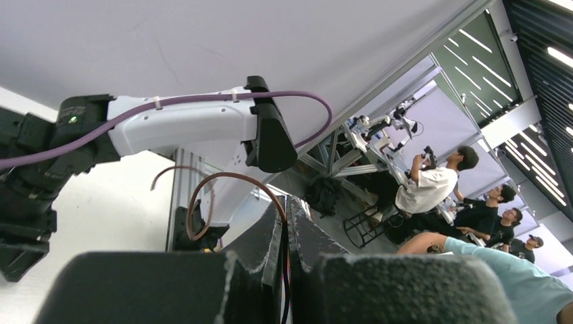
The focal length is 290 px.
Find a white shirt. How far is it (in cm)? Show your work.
Position in the image: (418, 197)
Edge pixels: (402, 210), (450, 169)
Apparent size = sqrt((450 - 402)^2 + (210 - 169)^2) = 63 px
True size: about 62.4 cm
Depth = focal length * true size / apparent size = 290 * 62.4 / 63 = 287.2 cm
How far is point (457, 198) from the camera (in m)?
4.134
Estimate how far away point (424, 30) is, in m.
0.757
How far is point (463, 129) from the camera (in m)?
3.571
